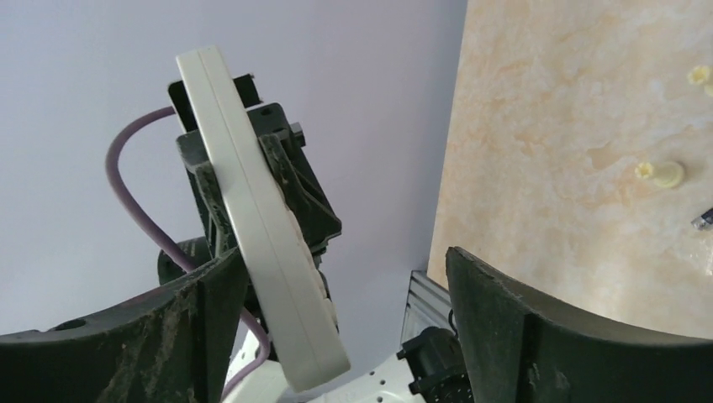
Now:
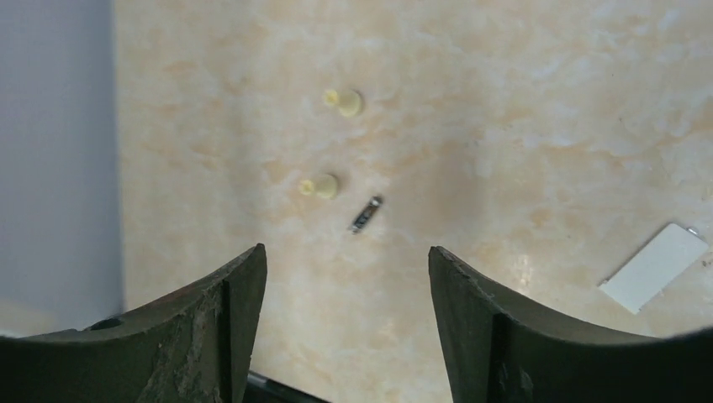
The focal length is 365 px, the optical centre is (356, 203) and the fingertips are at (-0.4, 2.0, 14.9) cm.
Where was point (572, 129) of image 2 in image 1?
out of view
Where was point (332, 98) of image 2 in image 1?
[702, 75]
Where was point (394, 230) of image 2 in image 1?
out of view
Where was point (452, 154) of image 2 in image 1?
out of view
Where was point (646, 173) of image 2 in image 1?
out of view
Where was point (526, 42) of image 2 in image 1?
out of view
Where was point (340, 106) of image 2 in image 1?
[707, 85]
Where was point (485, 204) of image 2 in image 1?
out of view
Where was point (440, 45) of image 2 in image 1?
out of view
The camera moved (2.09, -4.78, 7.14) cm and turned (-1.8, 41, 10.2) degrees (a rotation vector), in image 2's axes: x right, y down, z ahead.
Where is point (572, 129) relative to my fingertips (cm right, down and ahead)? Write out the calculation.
Same point in image 1: out of view, so can't triangulate
Depth by eye ≈ 25.5 cm
Right of the camera ≈ 15.2 cm
Down from the camera ≈ -5.3 cm
From the fingertips = (right, down, depth) - fingertips = (15.2, -5.3, 25.5) - (-0.4, 2.0, 14.9) = (15.6, -7.3, 10.6) cm
If I closed now, would that point be between the fingertips? no
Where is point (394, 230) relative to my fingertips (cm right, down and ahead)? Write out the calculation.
Same point in image 1: out of view, so can't triangulate
Depth by eye ≈ 32.9 cm
Right of the camera = (x - centre x) · depth / focal length = (394 - 356) · 32.9 / 365 = 3.4 cm
Down from the camera = (y - centre y) · depth / focal length = (230 - 203) · 32.9 / 365 = 2.4 cm
From the fingertips = (right, down, depth) - fingertips = (3.4, 2.4, 32.9) - (-0.4, 2.0, 14.9) = (3.8, 0.4, 18.0) cm
If I closed now, would that point be between the fingertips? no
